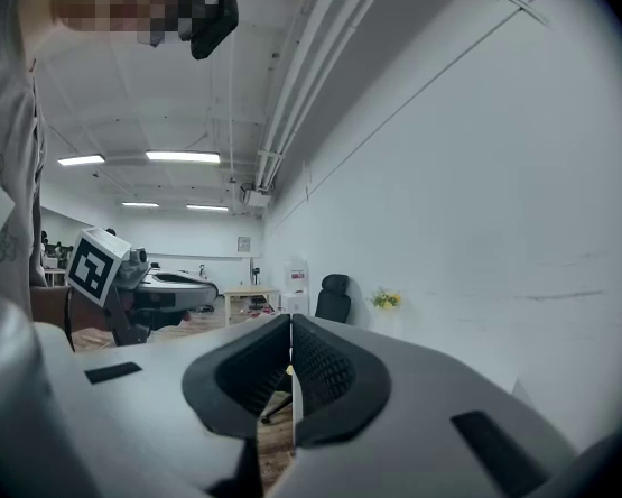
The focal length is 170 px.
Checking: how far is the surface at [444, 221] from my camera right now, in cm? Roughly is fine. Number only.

69

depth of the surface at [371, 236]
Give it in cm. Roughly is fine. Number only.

117

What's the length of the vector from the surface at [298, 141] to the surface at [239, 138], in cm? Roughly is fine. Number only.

121

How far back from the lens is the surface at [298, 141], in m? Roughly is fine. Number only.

2.65

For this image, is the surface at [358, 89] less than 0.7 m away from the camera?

no

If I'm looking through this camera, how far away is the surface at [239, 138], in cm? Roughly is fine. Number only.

272

